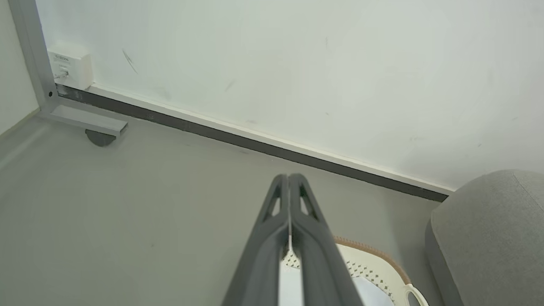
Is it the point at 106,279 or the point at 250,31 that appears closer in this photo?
the point at 106,279

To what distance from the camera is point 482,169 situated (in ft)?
2.660

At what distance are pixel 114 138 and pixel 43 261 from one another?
12.70 inches

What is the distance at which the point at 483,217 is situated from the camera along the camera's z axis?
20.14 inches

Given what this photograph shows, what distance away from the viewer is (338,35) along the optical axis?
0.610 metres

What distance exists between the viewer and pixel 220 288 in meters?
0.501

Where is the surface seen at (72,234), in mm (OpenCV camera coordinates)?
(-391, 160, 505)

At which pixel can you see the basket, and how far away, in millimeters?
[384,265], 486 millimeters

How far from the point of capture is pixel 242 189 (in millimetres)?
711

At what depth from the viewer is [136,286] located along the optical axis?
1.534ft

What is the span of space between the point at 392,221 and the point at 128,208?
728 mm

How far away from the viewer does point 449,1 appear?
0.540 m

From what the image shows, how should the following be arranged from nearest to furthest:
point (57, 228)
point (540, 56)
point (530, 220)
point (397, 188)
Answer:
point (530, 220), point (57, 228), point (540, 56), point (397, 188)

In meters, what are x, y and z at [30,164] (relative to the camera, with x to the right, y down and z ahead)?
(-0.552, 0.026, 0.590)

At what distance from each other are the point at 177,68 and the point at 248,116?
0.227 metres

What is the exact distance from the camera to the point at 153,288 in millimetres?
471

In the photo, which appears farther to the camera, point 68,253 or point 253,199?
point 253,199

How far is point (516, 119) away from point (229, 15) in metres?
0.836
